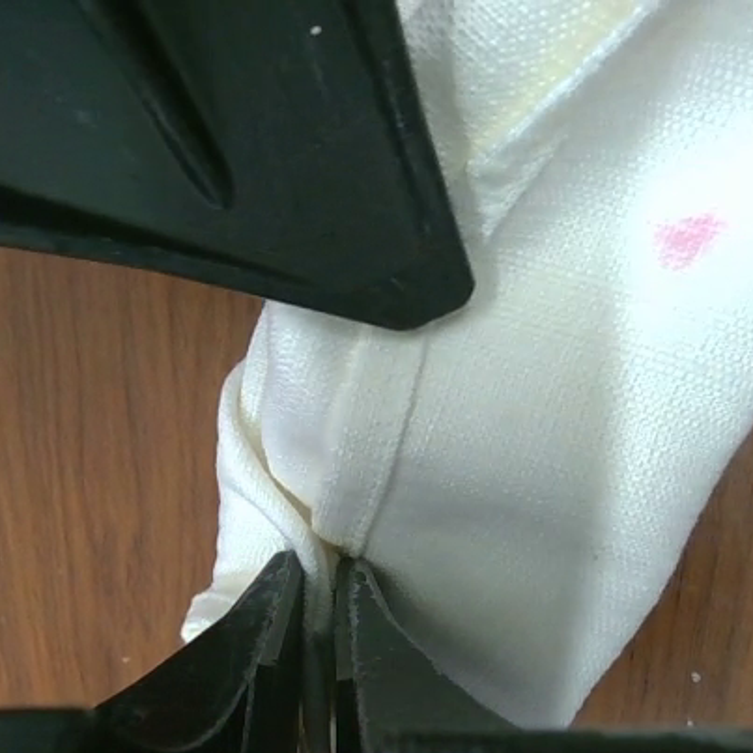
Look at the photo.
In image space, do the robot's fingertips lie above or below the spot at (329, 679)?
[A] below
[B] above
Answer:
[B]
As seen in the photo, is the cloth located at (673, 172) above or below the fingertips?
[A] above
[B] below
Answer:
[A]
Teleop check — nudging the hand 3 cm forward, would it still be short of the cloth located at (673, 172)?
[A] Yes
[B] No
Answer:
[B]
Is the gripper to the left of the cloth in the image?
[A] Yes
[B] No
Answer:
[A]
